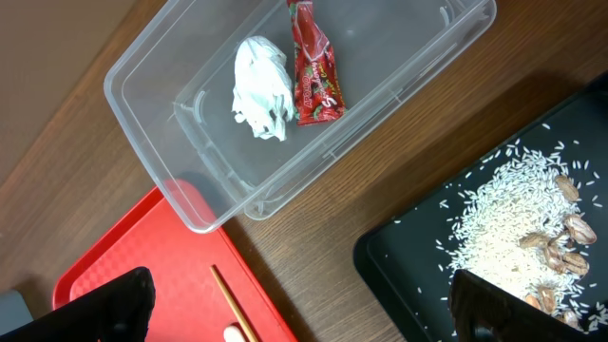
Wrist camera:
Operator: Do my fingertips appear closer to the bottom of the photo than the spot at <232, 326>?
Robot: No.
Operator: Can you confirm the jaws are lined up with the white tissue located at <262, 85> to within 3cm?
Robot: No.
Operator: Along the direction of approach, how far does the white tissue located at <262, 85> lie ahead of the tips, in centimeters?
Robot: 25.4cm.
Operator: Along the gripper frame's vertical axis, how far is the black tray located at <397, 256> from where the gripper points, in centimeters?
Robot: 13.3cm down.
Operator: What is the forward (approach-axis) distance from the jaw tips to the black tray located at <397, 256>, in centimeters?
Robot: 17.1cm.
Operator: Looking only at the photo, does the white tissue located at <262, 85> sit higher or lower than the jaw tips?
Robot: Higher.
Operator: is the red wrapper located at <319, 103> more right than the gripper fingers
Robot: Yes.
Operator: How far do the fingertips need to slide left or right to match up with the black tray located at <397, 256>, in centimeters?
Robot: 9.4cm to the right.
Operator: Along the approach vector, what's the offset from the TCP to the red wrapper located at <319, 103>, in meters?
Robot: 0.239m.
